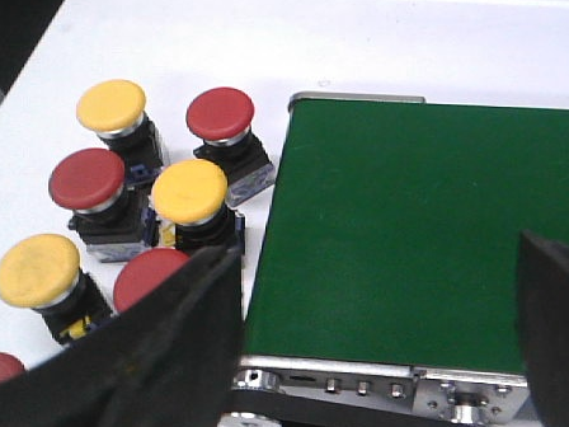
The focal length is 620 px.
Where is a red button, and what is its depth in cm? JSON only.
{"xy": [221, 111], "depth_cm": 35.5}
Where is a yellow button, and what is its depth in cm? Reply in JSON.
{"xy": [38, 268], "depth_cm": 29.8}
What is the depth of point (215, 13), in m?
0.512
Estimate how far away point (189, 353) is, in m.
0.099
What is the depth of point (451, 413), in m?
0.286
